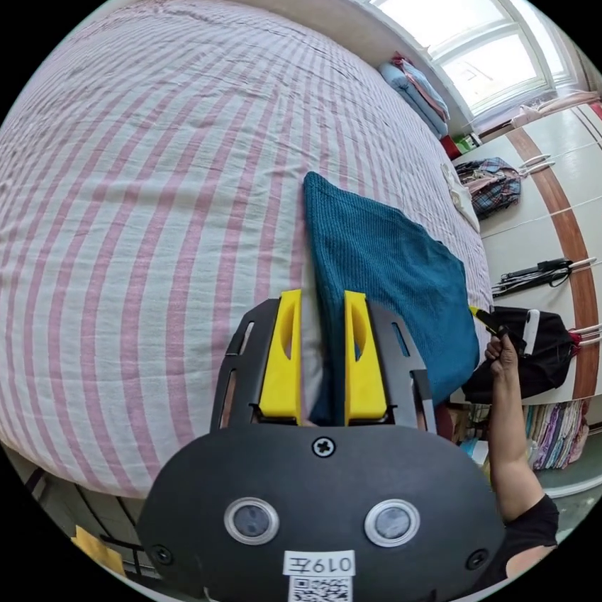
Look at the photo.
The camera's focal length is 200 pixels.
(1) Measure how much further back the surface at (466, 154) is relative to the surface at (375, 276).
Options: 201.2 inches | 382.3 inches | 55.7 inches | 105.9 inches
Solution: 55.7 inches
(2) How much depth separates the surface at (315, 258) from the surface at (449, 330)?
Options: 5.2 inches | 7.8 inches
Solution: 7.8 inches
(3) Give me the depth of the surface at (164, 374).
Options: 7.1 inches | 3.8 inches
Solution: 7.1 inches
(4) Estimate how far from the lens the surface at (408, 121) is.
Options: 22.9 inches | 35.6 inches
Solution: 35.6 inches
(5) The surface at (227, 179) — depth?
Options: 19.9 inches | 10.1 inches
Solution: 10.1 inches
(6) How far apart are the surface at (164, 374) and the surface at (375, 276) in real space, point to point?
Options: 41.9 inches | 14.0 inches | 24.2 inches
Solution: 14.0 inches
